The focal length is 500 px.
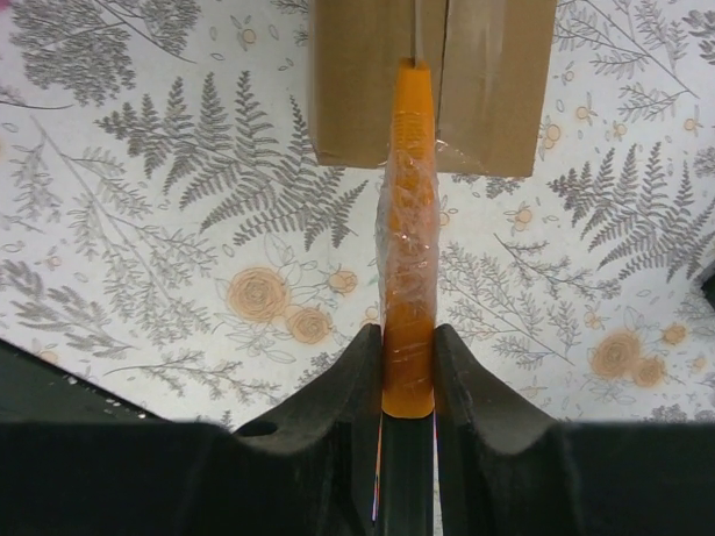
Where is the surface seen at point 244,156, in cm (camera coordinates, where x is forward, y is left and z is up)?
(31.7, 6.8, 6.8)

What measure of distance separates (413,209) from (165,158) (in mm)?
223

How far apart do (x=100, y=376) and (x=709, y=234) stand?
46.3 centimetres

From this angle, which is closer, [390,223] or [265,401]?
[390,223]

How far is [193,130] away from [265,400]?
191 millimetres

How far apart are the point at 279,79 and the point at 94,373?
0.23 meters

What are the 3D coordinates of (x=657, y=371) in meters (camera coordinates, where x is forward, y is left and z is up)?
(0.410, -0.261, -0.090)

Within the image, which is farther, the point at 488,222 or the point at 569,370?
the point at 569,370

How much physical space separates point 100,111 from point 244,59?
0.283 ft

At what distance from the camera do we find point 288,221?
1.093 feet

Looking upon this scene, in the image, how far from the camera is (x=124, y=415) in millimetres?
364

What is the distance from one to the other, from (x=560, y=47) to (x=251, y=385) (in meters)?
0.31

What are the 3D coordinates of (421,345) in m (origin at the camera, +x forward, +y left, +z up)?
(0.133, -0.017, -0.021)

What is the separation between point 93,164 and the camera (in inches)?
12.20

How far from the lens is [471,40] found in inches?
7.65

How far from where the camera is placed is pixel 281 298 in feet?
1.15

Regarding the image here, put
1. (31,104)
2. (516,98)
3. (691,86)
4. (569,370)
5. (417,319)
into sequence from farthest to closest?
(569,370), (691,86), (31,104), (516,98), (417,319)

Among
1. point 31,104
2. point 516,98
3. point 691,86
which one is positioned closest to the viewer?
point 516,98

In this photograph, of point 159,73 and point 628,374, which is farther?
point 628,374

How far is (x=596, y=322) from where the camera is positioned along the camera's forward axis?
1.268ft

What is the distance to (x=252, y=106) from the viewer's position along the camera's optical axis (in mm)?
308

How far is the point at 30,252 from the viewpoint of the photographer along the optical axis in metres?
0.32

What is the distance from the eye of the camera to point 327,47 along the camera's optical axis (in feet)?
0.63
